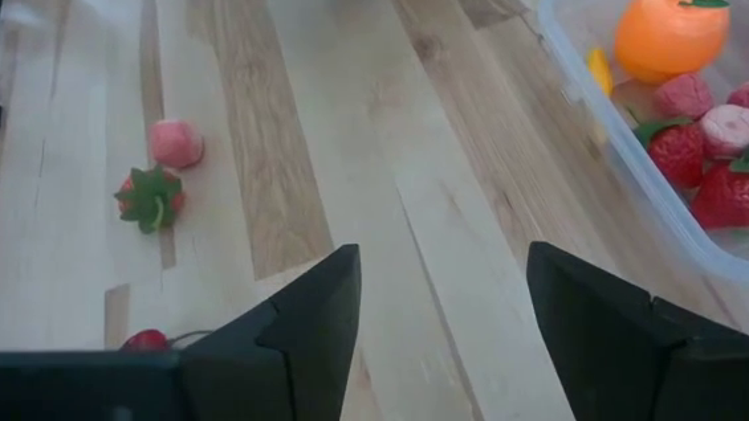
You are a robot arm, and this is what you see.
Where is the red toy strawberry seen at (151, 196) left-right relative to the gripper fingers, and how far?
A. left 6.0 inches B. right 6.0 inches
A.
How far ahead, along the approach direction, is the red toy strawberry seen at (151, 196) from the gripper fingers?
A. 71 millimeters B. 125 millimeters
B.
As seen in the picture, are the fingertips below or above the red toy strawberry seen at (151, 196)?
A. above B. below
B.
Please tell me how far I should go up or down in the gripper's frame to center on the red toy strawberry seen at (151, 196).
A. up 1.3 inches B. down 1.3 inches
B.
